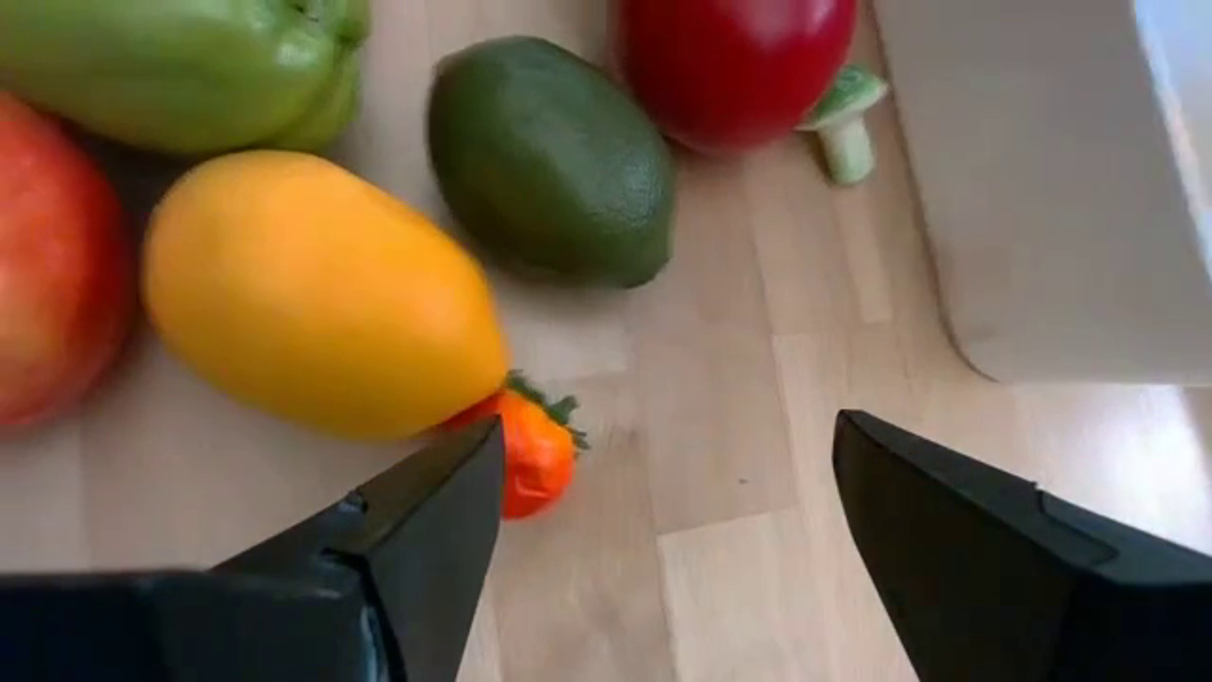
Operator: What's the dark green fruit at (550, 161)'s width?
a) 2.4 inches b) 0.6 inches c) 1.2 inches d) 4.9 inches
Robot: a) 2.4 inches
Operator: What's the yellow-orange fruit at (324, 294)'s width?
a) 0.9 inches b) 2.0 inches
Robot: b) 2.0 inches
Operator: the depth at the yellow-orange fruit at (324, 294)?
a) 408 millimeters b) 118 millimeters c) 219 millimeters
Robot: b) 118 millimeters
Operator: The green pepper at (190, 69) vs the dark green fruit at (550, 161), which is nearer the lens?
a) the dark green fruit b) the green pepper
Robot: b) the green pepper
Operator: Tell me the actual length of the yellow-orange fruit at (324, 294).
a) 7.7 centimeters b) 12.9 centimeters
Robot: a) 7.7 centimeters
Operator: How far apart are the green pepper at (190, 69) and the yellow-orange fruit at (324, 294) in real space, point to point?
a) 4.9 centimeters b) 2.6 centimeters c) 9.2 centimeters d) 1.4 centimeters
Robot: a) 4.9 centimeters
